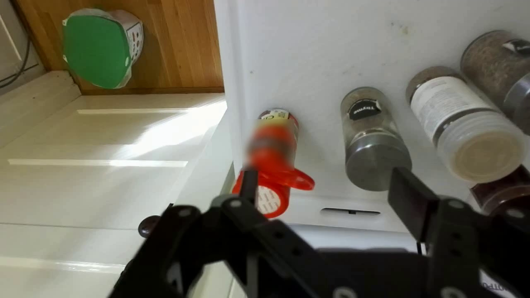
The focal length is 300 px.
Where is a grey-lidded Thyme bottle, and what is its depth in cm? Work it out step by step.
Location: (369, 124)
Edges: (344, 150), (397, 128)
Span in pixels = √((397 - 344)² + (150 - 128)²) = 57 px
Actual span ≈ 4.1 cm
Depth = focal length × actual span / span in pixels = 300 × 4.1 / 57 = 21.6 cm
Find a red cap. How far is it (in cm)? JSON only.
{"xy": [278, 198], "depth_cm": 22.7}
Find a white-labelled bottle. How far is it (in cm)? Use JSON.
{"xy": [460, 108], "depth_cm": 20.1}
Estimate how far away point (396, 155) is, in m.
0.201
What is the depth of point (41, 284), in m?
0.622
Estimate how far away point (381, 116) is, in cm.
22.8
